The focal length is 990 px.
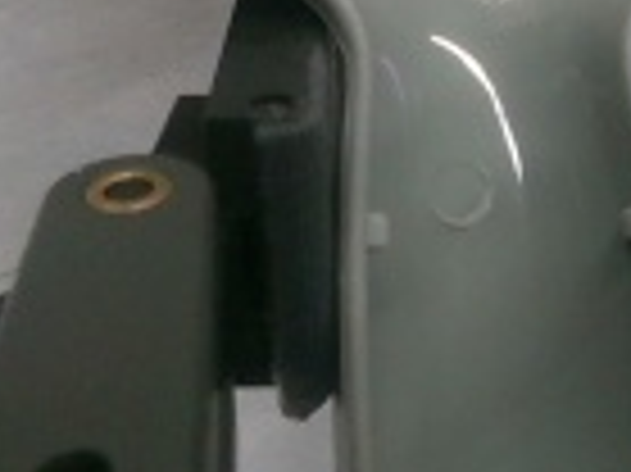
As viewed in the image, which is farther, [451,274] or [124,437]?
[451,274]

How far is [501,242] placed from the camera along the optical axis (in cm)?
9.5

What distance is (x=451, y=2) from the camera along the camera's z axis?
0.337ft

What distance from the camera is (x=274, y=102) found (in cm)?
8.7

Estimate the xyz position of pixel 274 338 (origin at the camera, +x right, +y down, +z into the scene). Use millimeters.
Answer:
(-3, 9, 89)

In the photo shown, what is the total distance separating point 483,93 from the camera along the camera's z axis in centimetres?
9.9

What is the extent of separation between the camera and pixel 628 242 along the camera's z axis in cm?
9.2

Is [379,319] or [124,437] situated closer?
[124,437]

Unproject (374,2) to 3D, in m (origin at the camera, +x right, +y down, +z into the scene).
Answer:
(0.006, -0.025, 0.103)

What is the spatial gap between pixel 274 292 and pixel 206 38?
100 mm

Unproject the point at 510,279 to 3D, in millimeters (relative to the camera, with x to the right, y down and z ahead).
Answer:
(19, 4, 94)

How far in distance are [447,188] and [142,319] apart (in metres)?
0.039

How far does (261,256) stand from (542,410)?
0.097ft

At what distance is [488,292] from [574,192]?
13mm

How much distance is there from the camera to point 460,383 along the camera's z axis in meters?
0.092

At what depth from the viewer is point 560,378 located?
91 millimetres

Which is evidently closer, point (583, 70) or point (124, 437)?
point (124, 437)

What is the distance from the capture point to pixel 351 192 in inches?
3.61

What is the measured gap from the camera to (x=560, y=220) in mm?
95

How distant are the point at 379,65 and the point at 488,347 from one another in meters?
0.030

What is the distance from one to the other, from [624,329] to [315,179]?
32 mm
